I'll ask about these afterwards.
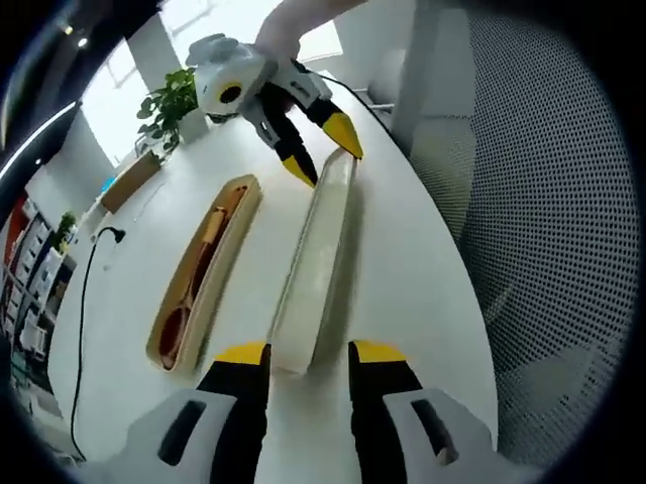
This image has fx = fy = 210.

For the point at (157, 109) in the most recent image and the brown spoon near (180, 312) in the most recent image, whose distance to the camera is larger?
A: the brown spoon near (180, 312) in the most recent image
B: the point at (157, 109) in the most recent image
B

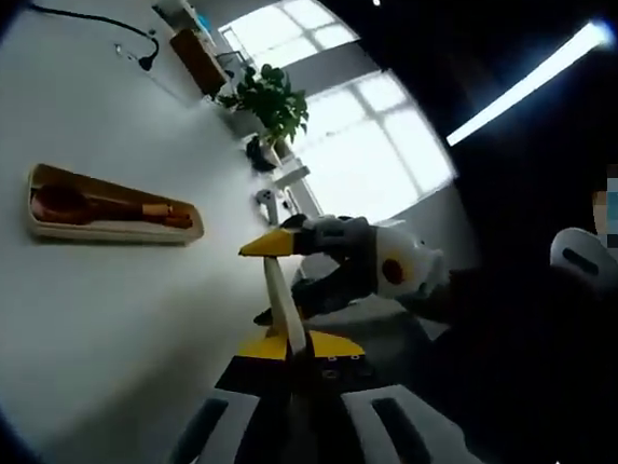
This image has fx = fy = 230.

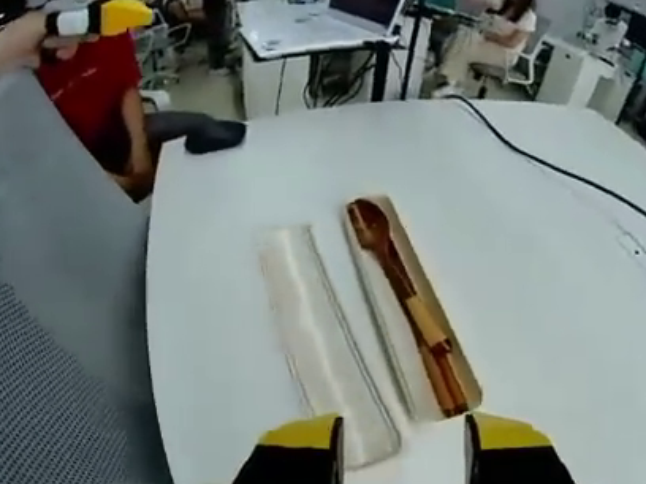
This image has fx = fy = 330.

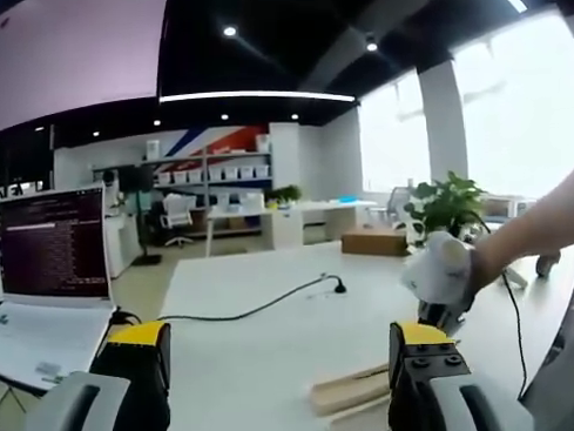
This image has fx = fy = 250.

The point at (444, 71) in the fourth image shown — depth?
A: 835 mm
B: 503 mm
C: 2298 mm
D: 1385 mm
C

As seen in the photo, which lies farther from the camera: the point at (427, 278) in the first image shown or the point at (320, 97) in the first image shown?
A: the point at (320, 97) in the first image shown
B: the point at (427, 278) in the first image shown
A

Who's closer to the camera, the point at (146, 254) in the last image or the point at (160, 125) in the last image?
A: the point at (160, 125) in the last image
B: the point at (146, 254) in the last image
B

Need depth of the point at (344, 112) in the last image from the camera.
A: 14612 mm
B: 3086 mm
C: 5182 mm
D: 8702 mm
C

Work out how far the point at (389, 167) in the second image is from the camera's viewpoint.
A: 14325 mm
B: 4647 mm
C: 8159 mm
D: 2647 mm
D

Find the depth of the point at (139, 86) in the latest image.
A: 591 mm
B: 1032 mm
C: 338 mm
C

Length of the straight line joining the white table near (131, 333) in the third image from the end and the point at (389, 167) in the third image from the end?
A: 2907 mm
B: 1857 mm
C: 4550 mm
A

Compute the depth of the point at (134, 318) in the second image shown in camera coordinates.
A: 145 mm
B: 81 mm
A

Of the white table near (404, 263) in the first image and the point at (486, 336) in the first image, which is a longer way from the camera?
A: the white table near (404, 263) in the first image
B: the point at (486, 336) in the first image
A

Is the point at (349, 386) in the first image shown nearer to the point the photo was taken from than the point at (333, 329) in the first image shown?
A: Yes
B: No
A

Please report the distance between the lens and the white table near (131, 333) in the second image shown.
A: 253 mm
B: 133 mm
B

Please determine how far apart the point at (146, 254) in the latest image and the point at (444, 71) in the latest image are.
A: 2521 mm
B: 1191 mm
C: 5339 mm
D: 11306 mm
C

